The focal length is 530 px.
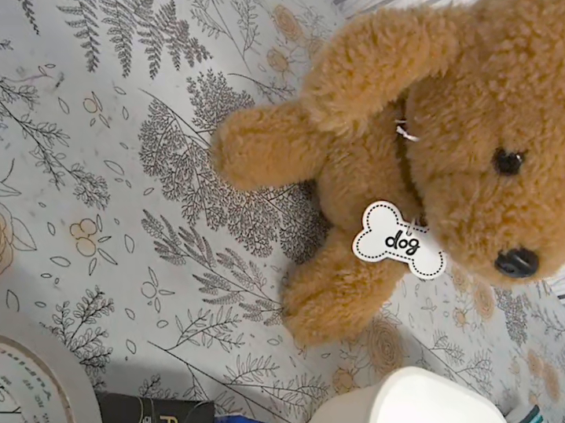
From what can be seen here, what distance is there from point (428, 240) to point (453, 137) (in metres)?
0.067

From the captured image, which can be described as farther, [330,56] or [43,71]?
[43,71]

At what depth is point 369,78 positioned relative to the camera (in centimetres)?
23.4

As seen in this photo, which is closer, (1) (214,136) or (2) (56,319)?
(2) (56,319)

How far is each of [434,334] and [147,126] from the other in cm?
28.3

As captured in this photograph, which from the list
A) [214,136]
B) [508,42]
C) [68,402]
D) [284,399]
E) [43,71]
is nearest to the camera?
[68,402]

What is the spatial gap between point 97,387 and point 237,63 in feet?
0.745

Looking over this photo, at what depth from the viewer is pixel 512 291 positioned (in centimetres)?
57.2

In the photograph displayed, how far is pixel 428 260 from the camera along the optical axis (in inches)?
11.58

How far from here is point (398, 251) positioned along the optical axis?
11.55 inches

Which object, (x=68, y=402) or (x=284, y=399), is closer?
(x=68, y=402)

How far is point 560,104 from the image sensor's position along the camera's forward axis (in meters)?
0.216

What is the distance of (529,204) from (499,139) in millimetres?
29

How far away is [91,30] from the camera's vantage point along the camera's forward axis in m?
0.304

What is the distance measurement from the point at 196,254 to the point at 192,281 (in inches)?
0.59

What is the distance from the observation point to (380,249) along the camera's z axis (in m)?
0.294

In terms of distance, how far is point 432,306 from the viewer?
1.491 feet

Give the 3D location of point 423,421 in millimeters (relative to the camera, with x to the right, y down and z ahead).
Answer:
(97, 136, 351)

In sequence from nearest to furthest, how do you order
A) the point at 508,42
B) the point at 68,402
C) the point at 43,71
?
the point at 68,402, the point at 508,42, the point at 43,71

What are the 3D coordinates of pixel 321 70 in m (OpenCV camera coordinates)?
(0.018, -0.056, 0.239)

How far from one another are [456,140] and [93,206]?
17.6cm

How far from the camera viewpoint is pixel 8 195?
0.243m

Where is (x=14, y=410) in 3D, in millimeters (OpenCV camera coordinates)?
(-111, 78, 214)
